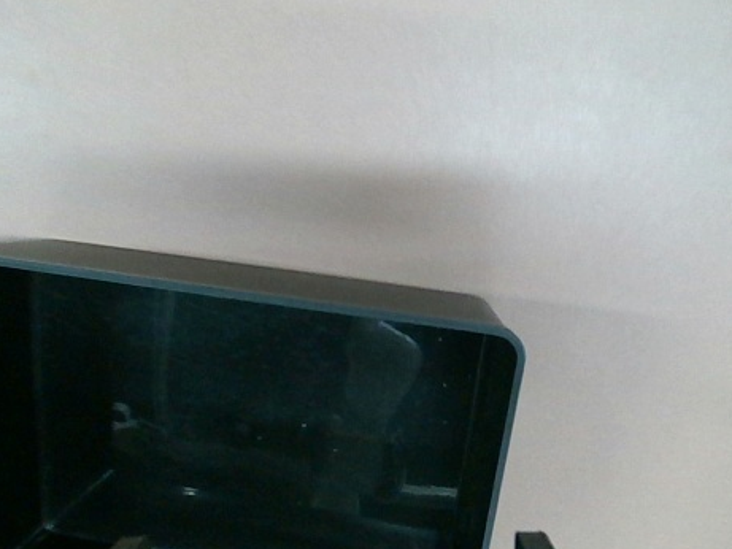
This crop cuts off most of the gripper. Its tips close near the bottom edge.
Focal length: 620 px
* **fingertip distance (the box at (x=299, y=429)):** 259 millimeters
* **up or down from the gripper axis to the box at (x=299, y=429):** down
